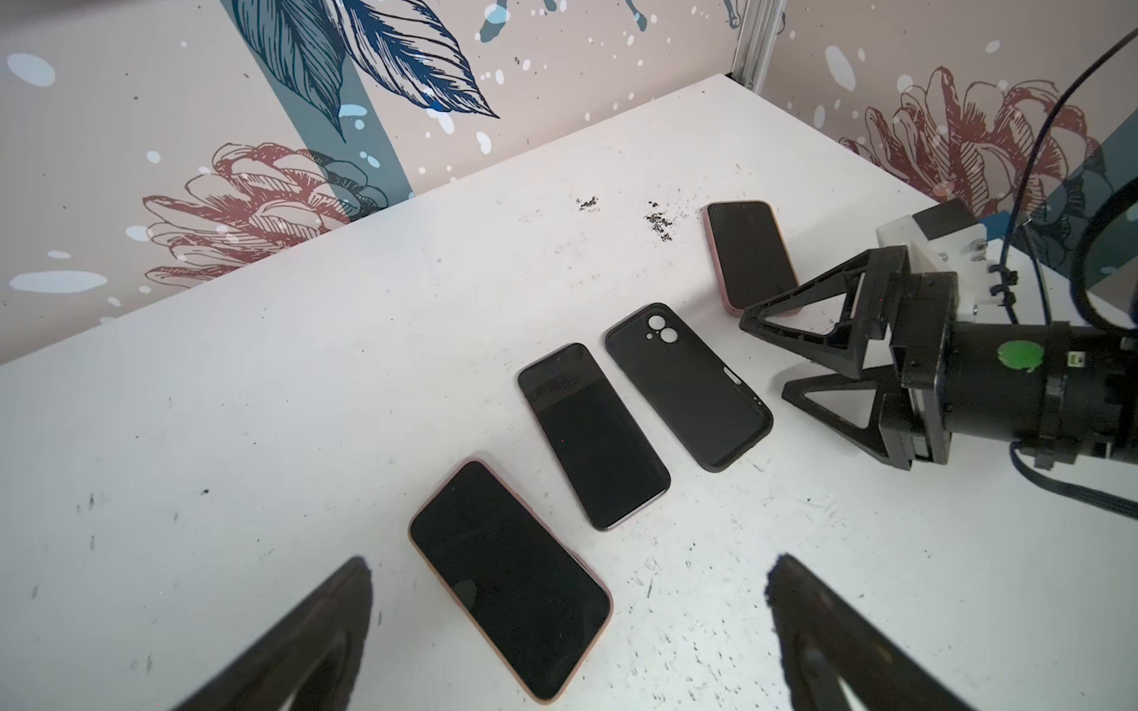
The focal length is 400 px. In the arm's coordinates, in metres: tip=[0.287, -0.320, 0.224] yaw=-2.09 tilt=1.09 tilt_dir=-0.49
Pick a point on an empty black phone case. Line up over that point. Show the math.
Empty black phone case: at (689, 388)
Going straight down, the gripper lands at: (582, 627)
Offset right in the image ≈ 0.099 m
Offset up in the image ≈ 0.163 m
Image right, in the arm's axes = (cos(yaw), sin(yaw)) = (cos(-2.09), sin(-2.09)) = (-0.496, -0.868)
Image up, in the arm's axes = (-sin(yaw), cos(yaw)) = (0.868, -0.496)
Move = offset right × image right + offset up × image up = 0.099 × (-0.496, -0.868) + 0.163 × (0.868, -0.496) = (0.092, -0.167) m
Goal = tip + move = (0.287, -0.320) + (0.092, -0.167) = (0.379, -0.487) m
Length of the move = √(0.092² + (-0.167)²) = 0.191 m
Lined up before moving (within 0.02 m)? 0.191 ≥ 0.02, so no
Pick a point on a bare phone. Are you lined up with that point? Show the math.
Bare phone: at (594, 437)
Going straight down, the gripper lands at: (582, 627)
Offset right in the image ≈ 0.015 m
Offset up in the image ≈ 0.124 m
Image right, in the arm's axes = (cos(yaw), sin(yaw)) = (cos(-2.09), sin(-2.09)) = (-0.496, -0.868)
Image up, in the arm's axes = (-sin(yaw), cos(yaw)) = (0.868, -0.496)
Move = offset right × image right + offset up × image up = 0.015 × (-0.496, -0.868) + 0.124 × (0.868, -0.496) = (0.100, -0.075) m
Goal = tip + move = (0.287, -0.320) + (0.100, -0.075) = (0.387, -0.395) m
Length of the move = √(0.100² + (-0.075)²) = 0.125 m
Lined up (within 0.02 m)? 0.125 ≥ 0.02, so no
